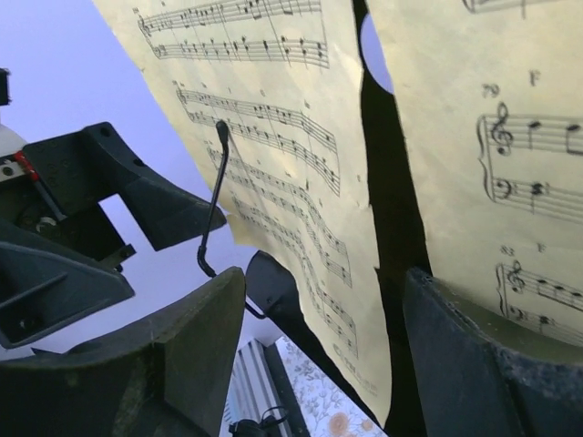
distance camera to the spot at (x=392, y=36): 8 cm
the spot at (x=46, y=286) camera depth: 21 cm
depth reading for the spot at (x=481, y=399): 7 cm
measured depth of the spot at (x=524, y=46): 6 cm
